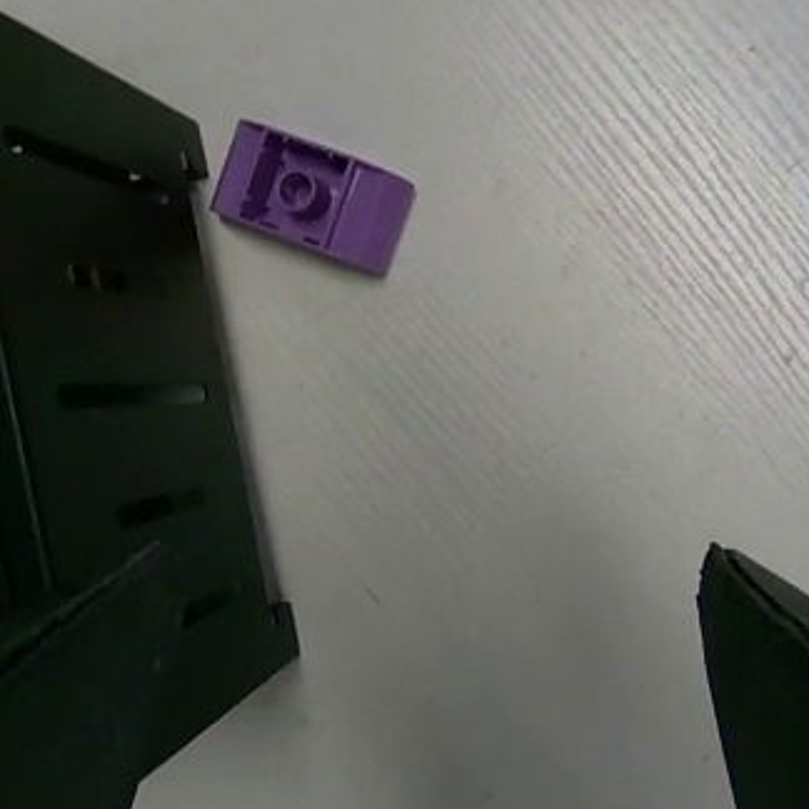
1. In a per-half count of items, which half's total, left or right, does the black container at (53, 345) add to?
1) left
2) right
1
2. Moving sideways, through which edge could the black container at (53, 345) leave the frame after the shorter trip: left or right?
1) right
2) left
2
